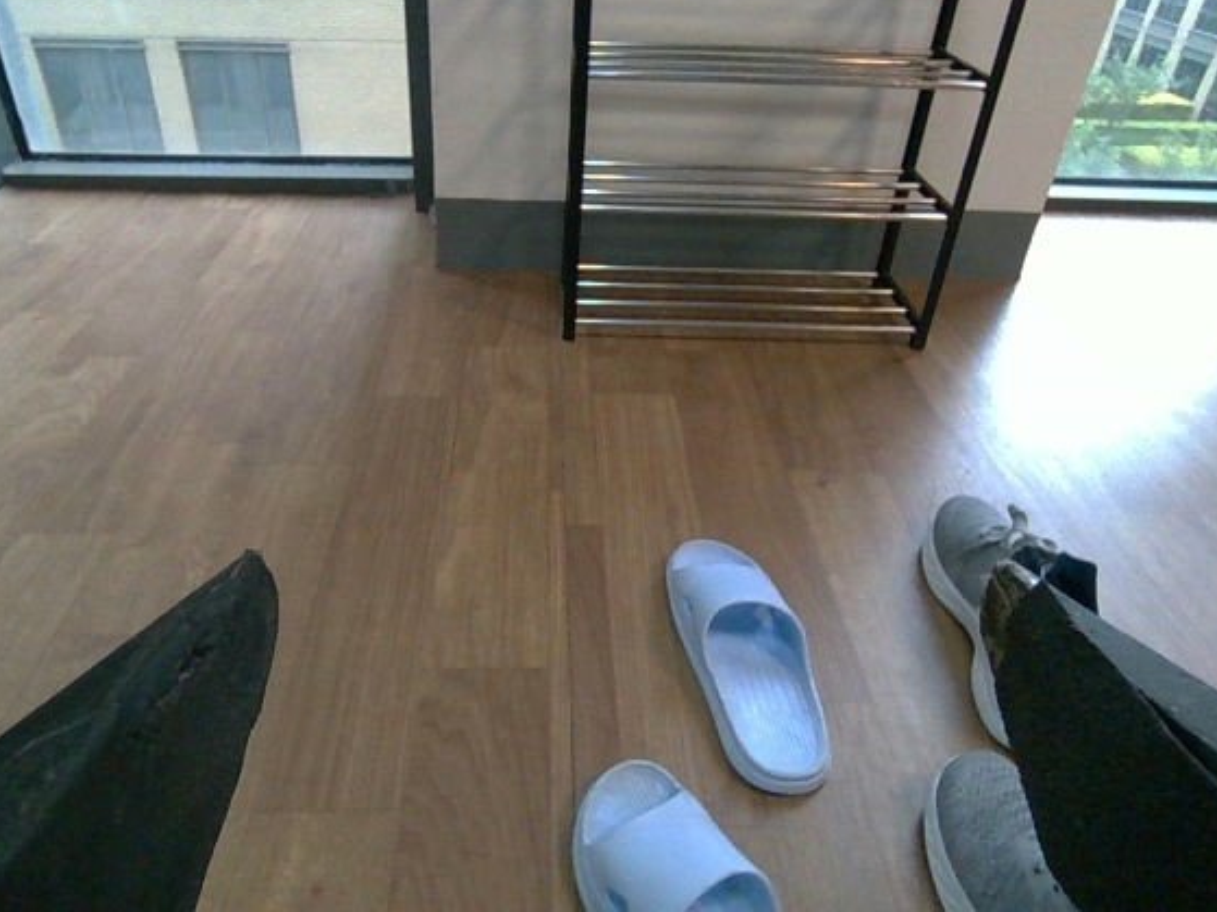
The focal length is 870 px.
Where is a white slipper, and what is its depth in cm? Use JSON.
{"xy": [745, 641], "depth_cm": 73.0}
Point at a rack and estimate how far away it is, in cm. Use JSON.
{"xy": [610, 301], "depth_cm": 130.1}
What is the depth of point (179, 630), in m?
0.08
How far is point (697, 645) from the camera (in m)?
0.73
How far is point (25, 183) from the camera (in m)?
1.77
